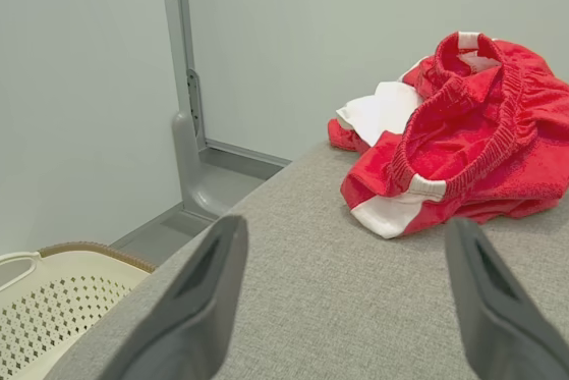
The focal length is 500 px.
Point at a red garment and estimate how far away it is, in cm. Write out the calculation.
Position in the image: (481, 160)
Endpoints: (410, 117), (556, 201)
Apparent size = sqrt((556 - 410)**2 + (201 - 117)**2) = 168 px
Physical size ~ 11.4 cm
Distance from the camera = focal length * physical size / apparent size = 500 * 11.4 / 168 = 33.9 cm
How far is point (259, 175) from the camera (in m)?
1.164
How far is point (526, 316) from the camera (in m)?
0.078
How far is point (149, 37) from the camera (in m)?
0.747
